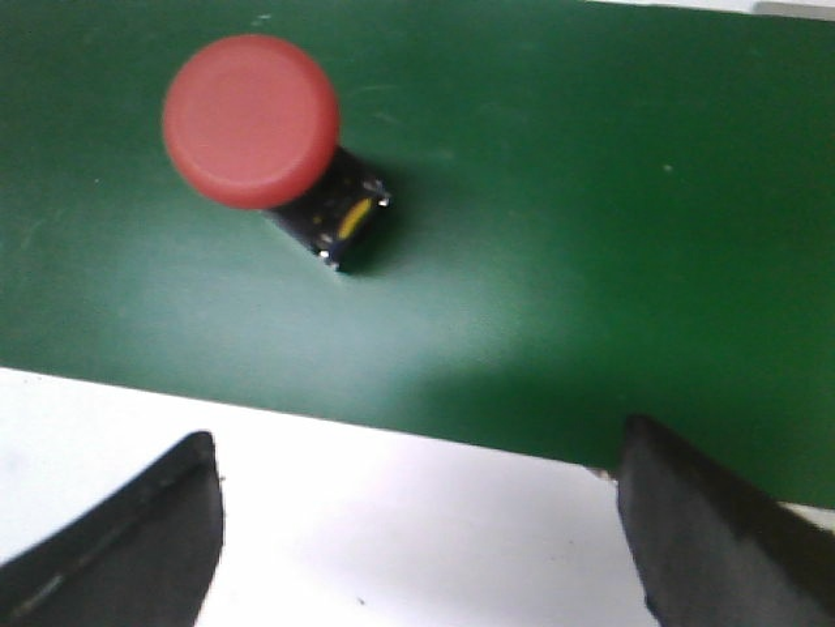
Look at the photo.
Ignoring sideways offset, the red button is ahead of the fingertips along the gripper's pointing direction by 3.5 cm.
Relative to the jaws, the side-to-side position of the red button is 3.6 cm to the left.
Seen from the hand camera, aiming at the red button calls for a shift up.
